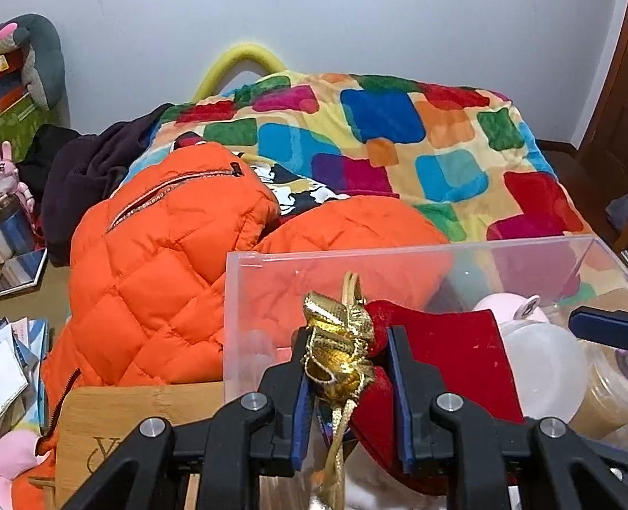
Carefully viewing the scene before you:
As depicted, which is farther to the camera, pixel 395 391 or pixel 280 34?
pixel 280 34

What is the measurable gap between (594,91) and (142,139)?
2.490m

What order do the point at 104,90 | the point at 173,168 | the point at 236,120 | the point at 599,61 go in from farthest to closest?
the point at 599,61
the point at 104,90
the point at 236,120
the point at 173,168

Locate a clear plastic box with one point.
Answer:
[410,250]

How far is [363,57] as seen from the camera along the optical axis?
1.368 m

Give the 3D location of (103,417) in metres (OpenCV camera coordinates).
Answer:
(-0.132, 0.098, 0.162)

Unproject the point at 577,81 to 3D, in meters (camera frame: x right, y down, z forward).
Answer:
(1.642, -1.124, 1.472)

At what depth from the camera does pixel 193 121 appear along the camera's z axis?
666 mm

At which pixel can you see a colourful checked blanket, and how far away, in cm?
(410, 137), 62.3 cm

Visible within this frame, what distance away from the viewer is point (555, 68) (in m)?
1.415

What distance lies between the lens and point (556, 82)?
4.893 ft

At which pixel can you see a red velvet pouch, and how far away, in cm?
(454,363), 11.6 cm

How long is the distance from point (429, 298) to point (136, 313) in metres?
0.215

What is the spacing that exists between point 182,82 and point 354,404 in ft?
5.204

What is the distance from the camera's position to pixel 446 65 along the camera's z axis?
1423 mm

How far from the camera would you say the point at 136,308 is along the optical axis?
24.0 cm

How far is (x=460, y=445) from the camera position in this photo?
60 millimetres

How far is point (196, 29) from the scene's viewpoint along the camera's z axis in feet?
3.761

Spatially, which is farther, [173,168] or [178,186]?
[173,168]

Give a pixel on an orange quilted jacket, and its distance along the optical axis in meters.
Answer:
(160, 281), 0.243 meters

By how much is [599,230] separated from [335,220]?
174.6cm
